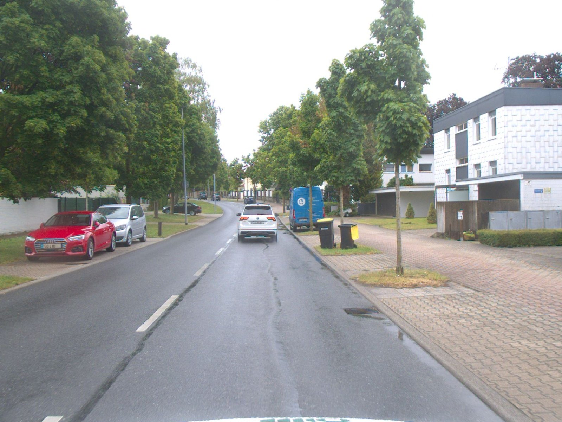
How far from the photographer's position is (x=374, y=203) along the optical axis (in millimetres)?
61070

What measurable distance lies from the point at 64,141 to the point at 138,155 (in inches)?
901

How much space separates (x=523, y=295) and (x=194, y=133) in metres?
43.4

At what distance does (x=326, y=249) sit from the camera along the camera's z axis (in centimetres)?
2023

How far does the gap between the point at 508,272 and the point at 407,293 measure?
3.19 meters

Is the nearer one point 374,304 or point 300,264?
point 374,304

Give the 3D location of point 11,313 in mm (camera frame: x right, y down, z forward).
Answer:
(-3979, 1439, 8350)

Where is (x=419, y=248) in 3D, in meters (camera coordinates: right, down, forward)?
(4.63, 1.19, 18.97)

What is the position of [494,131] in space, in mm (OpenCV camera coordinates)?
(12436, -4439, 33221)

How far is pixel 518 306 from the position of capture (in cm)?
838

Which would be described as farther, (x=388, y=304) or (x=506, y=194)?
(x=506, y=194)

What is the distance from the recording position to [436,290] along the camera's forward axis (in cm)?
1025

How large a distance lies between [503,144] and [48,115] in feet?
79.3

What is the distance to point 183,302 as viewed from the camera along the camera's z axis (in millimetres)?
9380

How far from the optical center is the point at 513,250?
1700cm

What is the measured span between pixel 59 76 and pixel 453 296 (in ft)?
42.9

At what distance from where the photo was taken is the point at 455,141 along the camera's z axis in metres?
39.1

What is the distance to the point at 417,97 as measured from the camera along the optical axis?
11.5 meters

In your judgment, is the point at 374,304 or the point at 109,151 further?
the point at 109,151

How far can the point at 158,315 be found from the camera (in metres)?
8.25

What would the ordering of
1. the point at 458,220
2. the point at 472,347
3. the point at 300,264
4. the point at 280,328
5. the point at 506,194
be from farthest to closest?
the point at 506,194
the point at 458,220
the point at 300,264
the point at 280,328
the point at 472,347

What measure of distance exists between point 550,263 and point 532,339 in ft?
25.3

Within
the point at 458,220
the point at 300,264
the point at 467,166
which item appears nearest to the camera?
the point at 300,264
